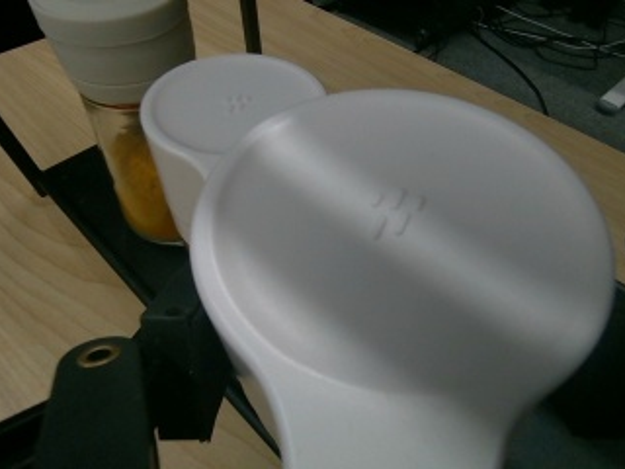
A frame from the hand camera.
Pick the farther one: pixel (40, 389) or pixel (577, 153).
pixel (577, 153)
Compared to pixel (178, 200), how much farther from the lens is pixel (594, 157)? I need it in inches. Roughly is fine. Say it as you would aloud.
eight inches
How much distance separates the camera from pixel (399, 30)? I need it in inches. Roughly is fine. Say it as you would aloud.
sixty-six inches
